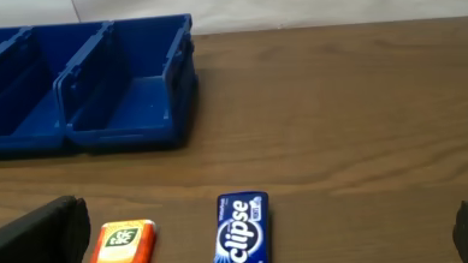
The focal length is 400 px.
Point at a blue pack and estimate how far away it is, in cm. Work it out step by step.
Position in the image: (242, 257)
Edges: (217, 241), (269, 240)
Apparent size = √((269 − 217)² + (241 − 240)²) = 52 px
True size ≈ 3.5 cm
Depth = focal length × true size / apparent size = 400 × 3.5 / 52 = 26.9 cm
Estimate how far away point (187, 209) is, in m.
0.318
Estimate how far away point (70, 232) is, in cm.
8.9
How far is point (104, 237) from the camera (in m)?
0.279
